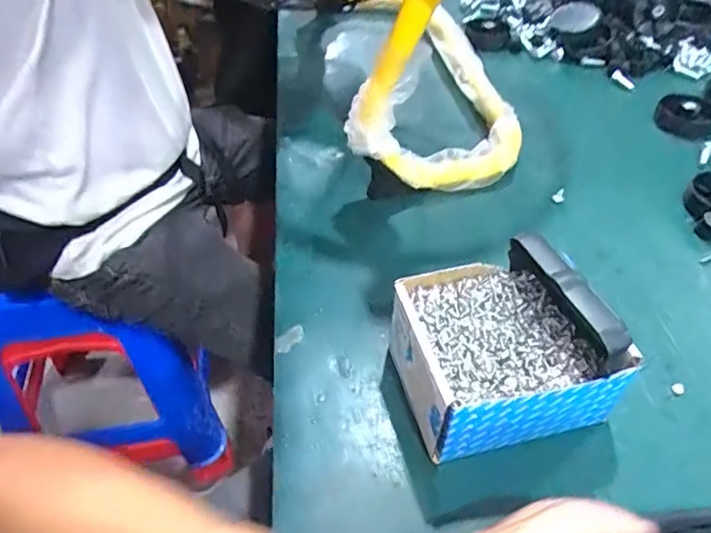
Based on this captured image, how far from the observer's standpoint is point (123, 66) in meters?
0.63

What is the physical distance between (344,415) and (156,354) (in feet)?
1.90

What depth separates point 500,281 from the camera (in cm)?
41.3

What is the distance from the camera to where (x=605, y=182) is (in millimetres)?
583

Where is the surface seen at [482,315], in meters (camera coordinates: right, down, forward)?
(0.089, 0.034, 0.397)

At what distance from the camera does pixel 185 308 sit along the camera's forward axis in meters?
0.71

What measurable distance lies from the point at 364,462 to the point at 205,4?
63.48 inches

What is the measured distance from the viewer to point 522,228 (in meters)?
0.55

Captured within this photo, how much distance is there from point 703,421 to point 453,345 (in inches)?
7.52

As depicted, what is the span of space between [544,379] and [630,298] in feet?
0.56

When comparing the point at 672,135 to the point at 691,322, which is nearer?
the point at 691,322

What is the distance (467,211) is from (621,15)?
45.1 cm

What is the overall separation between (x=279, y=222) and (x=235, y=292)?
0.606 feet

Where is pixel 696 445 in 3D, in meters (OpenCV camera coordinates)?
(0.234, 0.123, 0.390)

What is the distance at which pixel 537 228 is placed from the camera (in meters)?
0.54

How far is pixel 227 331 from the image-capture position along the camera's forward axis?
2.368 feet

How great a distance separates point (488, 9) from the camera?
0.85m

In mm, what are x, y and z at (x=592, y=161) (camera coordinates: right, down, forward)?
(254, -113, 608)

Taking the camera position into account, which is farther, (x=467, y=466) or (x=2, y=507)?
(x=467, y=466)

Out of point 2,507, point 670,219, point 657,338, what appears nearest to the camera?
point 2,507

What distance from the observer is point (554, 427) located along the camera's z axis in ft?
1.26

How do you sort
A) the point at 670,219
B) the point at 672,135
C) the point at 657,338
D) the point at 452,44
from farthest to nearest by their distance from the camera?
the point at 452,44
the point at 672,135
the point at 670,219
the point at 657,338

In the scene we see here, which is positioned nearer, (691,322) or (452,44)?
(691,322)
